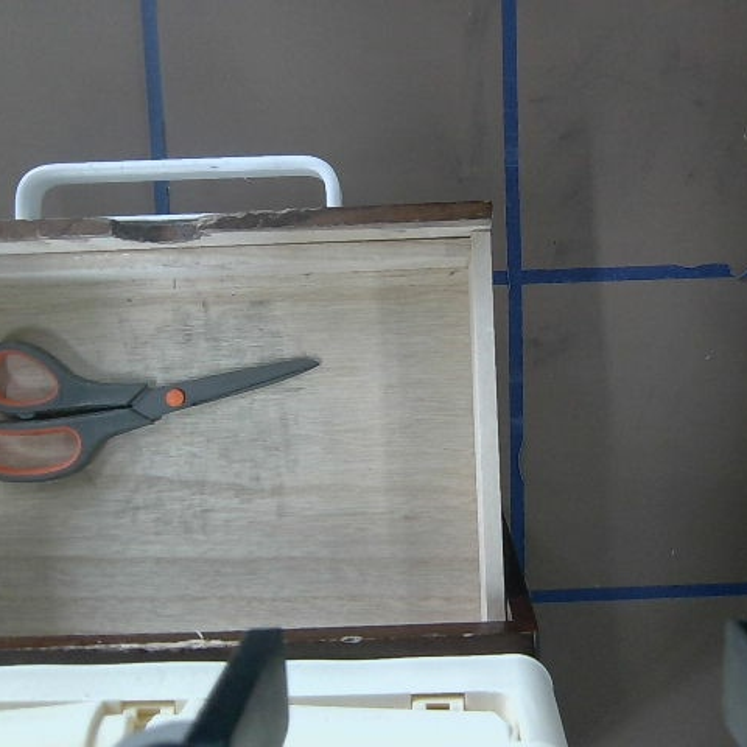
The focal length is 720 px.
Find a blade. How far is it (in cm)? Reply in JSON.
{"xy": [157, 400], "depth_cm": 40.1}
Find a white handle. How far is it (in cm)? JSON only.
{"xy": [41, 179], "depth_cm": 37.3}
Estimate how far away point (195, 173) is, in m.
0.377
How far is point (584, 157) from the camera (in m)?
0.497
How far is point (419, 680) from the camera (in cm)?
30.7
